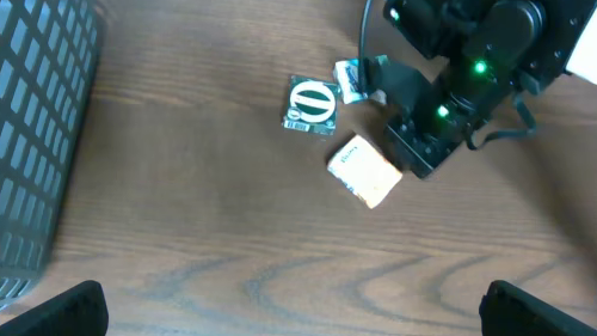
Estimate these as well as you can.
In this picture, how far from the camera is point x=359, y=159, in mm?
459 millimetres
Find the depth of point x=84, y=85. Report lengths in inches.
17 inches
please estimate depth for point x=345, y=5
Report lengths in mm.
569 millimetres
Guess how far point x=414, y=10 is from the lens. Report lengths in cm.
32 centimetres
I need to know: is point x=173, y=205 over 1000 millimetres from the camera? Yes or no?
No
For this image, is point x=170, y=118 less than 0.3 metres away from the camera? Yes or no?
No
